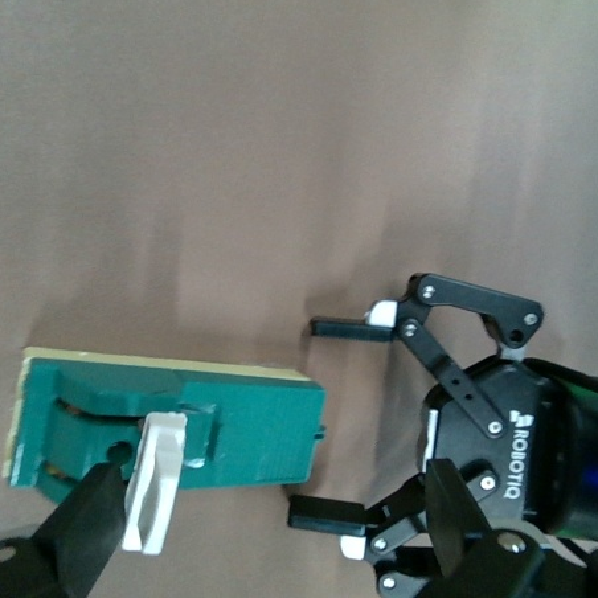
Tell me: the lever or the switch, which is nearer the camera?
(1) the lever (2) the switch

(1)

Edge to edge, how wide is the lever?

0.5 inches

